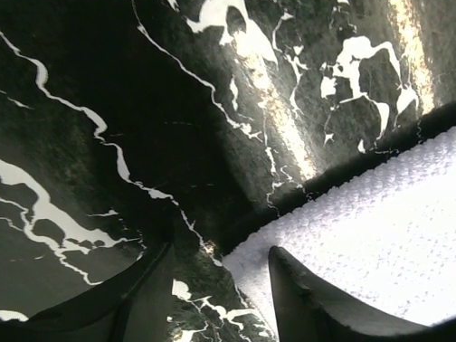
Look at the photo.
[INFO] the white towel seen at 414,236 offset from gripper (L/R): 9 centimeters to the right.
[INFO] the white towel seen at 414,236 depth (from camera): 17 centimeters.
